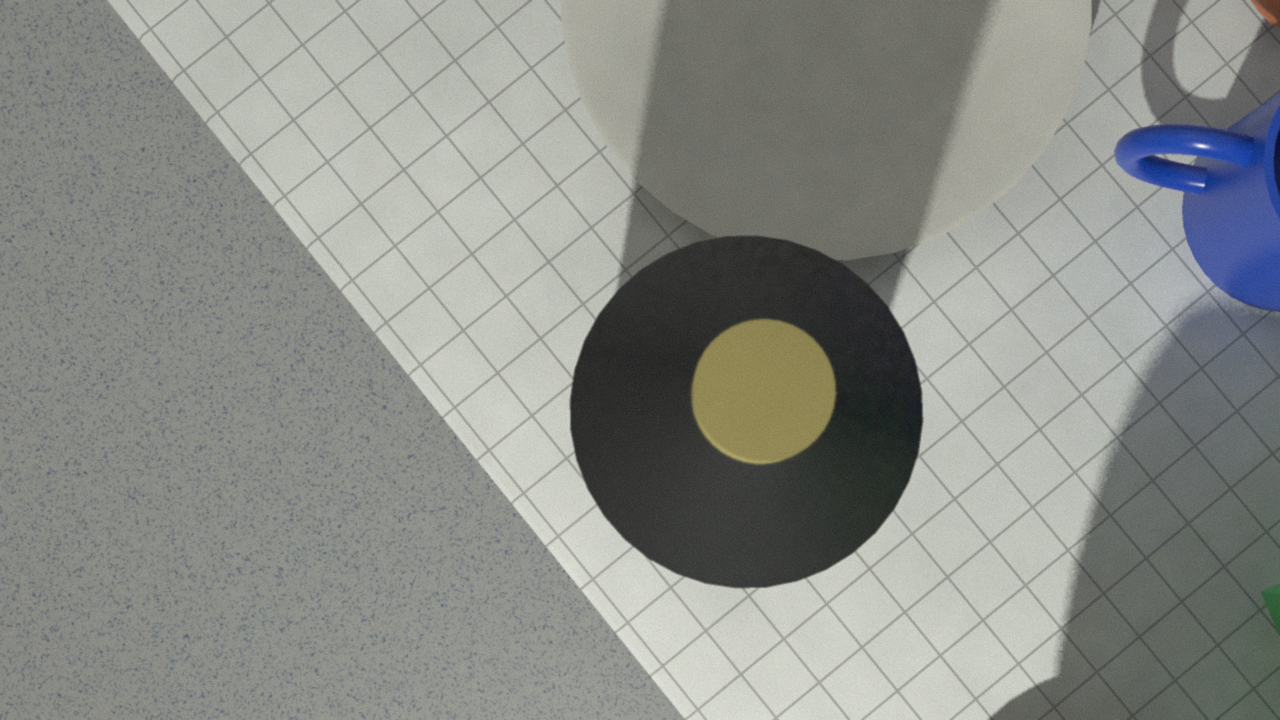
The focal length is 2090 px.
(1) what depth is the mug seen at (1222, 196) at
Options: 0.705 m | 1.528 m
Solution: 0.705 m
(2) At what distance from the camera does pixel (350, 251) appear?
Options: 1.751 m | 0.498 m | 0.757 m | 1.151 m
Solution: 0.757 m
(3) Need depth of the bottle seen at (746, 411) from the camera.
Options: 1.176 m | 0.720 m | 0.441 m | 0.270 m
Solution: 0.441 m
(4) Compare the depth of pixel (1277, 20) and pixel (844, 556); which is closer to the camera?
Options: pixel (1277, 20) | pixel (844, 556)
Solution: pixel (844, 556)
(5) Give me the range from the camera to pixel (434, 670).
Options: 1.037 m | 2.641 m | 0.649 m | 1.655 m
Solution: 1.655 m
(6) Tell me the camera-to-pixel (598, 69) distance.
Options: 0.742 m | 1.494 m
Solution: 0.742 m
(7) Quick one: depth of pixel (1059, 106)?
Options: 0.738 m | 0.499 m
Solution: 0.738 m
